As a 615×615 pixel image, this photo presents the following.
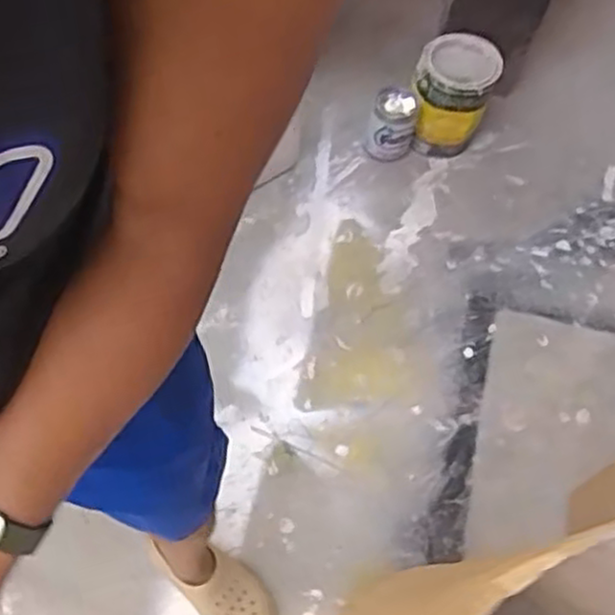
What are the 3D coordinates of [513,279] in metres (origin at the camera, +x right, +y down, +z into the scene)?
(0.430, -0.050, 1.642)

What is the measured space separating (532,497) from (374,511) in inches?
11.12

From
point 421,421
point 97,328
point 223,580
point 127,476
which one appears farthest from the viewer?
point 421,421

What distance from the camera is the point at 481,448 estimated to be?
1432 millimetres

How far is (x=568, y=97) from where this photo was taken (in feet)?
6.356

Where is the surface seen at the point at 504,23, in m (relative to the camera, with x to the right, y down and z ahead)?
(0.405, -0.584, 1.718)

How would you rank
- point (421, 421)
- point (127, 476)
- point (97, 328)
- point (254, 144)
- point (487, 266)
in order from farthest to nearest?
1. point (487, 266)
2. point (421, 421)
3. point (127, 476)
4. point (97, 328)
5. point (254, 144)

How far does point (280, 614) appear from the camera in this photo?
1202mm

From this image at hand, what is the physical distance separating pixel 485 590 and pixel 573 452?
95.0 cm

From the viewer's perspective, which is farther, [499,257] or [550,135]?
[550,135]

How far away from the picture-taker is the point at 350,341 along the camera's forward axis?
1.524 metres

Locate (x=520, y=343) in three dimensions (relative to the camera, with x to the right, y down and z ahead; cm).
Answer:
(42.7, 8.1, 155.8)

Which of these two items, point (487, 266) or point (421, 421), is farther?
point (487, 266)

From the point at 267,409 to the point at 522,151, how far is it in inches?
35.44

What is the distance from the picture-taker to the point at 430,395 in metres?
1.498

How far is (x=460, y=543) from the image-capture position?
1.318 meters

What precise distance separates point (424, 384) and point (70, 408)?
3.809 ft

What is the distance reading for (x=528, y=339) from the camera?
5.142 ft

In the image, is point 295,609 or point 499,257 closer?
point 295,609

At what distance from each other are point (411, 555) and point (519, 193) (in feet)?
2.813

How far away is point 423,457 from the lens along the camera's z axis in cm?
141.4

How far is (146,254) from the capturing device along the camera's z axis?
0.399 metres

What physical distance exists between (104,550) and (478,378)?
802 millimetres
